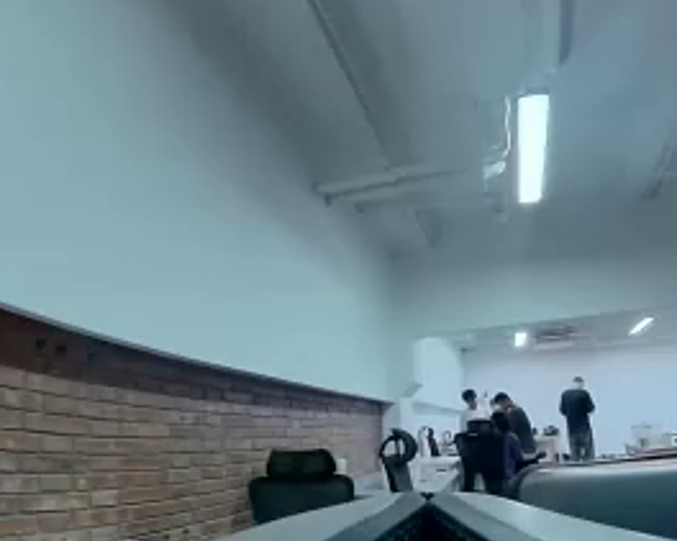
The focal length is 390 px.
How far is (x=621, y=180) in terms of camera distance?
289.3cm

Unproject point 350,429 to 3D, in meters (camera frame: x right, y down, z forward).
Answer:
(0.061, 1.261, 2.946)

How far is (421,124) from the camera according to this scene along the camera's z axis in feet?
8.542

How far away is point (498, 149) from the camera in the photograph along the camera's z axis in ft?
7.774

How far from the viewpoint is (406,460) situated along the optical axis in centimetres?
164.9

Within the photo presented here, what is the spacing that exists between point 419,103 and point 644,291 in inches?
108.94

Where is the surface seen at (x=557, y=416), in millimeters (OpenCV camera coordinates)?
(2922, 1995, 4450)

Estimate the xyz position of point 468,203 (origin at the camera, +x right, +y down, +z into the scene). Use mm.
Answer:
(1188, -644, 3465)

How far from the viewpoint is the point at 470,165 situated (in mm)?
2482

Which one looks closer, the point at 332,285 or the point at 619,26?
the point at 619,26

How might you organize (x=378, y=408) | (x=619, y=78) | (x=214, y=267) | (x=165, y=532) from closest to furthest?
(x=165, y=532) → (x=214, y=267) → (x=619, y=78) → (x=378, y=408)

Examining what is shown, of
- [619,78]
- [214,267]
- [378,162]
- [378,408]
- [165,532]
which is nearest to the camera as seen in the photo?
[165,532]

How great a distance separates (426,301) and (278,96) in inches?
96.30

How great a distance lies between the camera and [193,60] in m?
1.658

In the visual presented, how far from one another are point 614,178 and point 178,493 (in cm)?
386.0

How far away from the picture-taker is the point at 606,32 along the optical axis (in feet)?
5.738

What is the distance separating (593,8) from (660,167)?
5.851 ft

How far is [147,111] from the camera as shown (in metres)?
1.410

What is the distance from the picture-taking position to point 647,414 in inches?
149.88

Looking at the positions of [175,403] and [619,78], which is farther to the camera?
[619,78]

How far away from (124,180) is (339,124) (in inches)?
64.33

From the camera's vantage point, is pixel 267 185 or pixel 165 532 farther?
pixel 267 185

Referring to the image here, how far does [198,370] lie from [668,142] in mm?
3643
